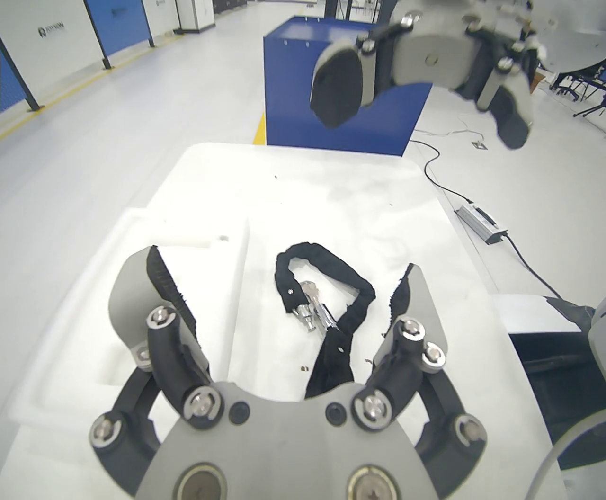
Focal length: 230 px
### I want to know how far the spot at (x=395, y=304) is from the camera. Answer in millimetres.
The camera is 100 millimetres from the spot at (x=395, y=304).

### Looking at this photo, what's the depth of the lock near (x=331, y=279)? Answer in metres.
0.348 metres from the camera.

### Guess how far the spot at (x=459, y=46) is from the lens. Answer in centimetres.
About 13.7 centimetres.

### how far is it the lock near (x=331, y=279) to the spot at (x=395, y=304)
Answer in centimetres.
It's about 24.8 centimetres.

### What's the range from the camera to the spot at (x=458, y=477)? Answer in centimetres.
Estimated at 5.2 centimetres.

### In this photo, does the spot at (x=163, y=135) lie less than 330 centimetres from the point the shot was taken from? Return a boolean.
true

